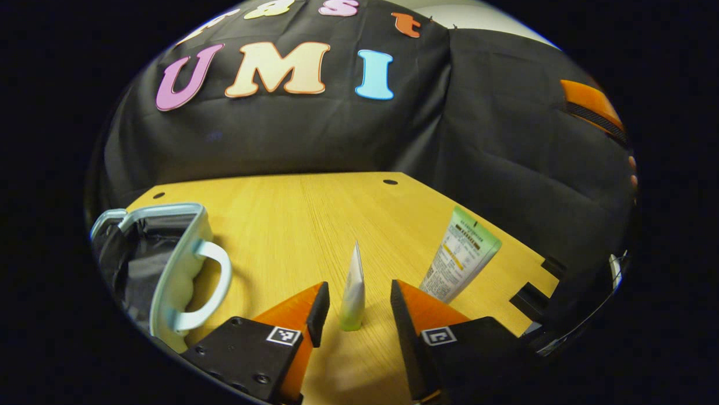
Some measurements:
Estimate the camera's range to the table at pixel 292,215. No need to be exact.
The camera sees the table at pixel 292,215 at a depth of 36 centimetres.
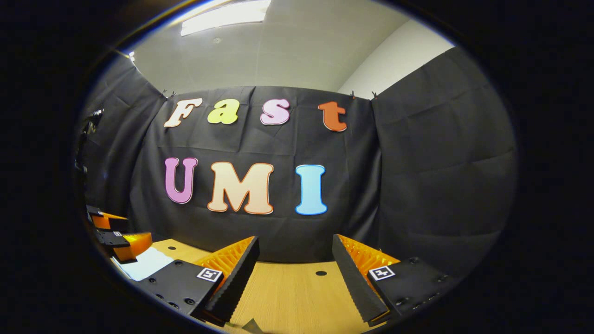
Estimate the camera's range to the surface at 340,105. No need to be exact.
The camera sees the surface at 340,105 at a depth of 95 centimetres.
